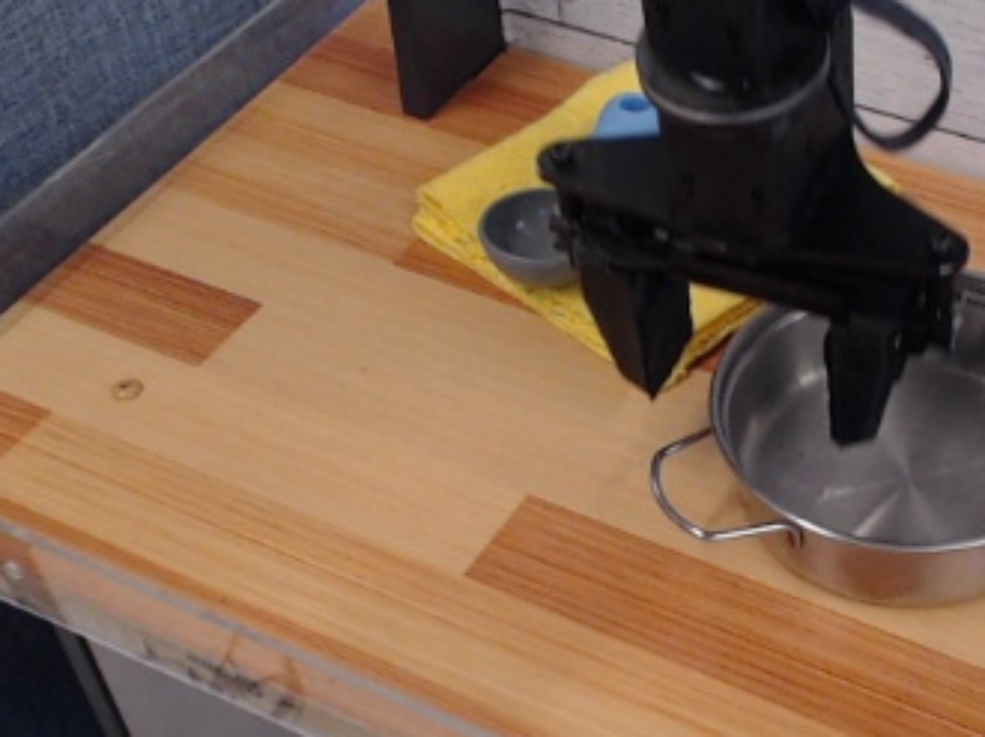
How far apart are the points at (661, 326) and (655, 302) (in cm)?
1.0
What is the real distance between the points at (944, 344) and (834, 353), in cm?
2.5
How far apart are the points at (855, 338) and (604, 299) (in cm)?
6.5
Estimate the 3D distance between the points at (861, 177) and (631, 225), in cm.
5.7
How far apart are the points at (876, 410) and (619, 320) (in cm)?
6.6
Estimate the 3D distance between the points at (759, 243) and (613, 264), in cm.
4.1
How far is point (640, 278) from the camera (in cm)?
42.7
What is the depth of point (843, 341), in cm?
41.1
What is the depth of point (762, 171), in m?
0.38
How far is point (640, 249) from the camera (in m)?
0.43
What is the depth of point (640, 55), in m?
0.37
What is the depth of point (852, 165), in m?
0.41
